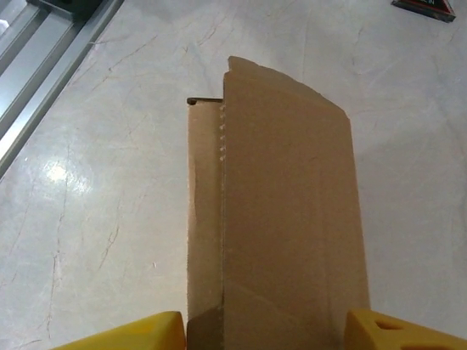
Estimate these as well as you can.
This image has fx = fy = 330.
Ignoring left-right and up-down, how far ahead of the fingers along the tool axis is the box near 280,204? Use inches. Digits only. 0.8
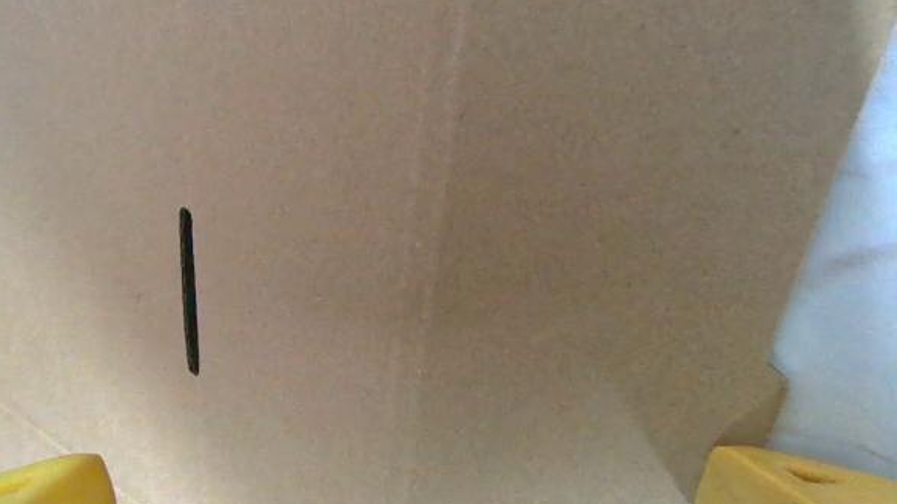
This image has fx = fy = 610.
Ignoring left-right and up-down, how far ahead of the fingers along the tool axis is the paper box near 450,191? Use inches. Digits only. 1.1
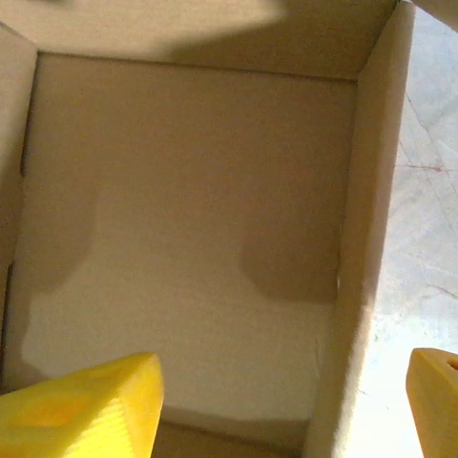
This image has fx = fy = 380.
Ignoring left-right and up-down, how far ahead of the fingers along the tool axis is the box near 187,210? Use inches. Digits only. 3.0
